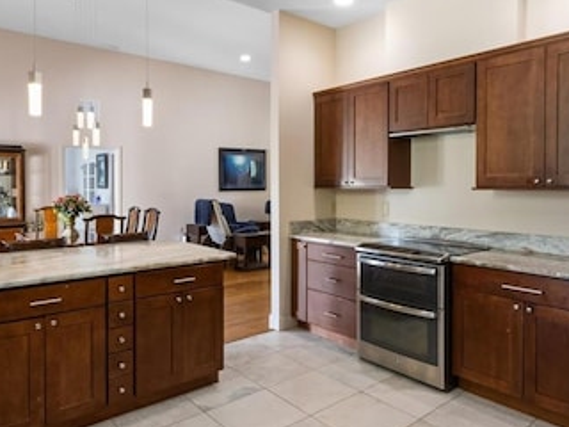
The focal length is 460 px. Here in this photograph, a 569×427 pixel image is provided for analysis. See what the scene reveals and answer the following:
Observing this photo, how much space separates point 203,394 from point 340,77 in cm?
331

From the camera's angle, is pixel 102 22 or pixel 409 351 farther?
pixel 102 22

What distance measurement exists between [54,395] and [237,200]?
6.36 metres

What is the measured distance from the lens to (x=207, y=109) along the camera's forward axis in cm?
827

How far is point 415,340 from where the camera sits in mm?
3278

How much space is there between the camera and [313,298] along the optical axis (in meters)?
4.26

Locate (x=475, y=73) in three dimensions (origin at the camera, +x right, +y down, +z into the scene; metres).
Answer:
(1.40, -1.02, 3.20)

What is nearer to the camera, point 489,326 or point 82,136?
point 489,326

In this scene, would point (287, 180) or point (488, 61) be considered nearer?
point (488, 61)

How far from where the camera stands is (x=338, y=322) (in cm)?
403

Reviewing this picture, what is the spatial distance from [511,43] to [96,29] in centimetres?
528

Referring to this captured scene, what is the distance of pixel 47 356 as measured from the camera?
2569 millimetres

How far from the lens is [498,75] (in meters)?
3.05

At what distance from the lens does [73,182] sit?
7.43 meters

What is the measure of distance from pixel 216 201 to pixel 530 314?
5.78 meters

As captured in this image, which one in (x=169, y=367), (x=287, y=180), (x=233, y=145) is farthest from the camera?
(x=233, y=145)

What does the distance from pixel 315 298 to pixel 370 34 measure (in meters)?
2.64

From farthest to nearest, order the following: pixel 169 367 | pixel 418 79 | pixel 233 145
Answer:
1. pixel 233 145
2. pixel 418 79
3. pixel 169 367

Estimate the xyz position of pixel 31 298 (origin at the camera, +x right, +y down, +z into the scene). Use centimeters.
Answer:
(-132, 43, 249)

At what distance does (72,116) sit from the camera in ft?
22.4

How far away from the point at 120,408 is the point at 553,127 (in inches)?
126

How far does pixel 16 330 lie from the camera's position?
246cm

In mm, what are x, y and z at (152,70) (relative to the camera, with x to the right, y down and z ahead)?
(-2150, -2371, 7511)
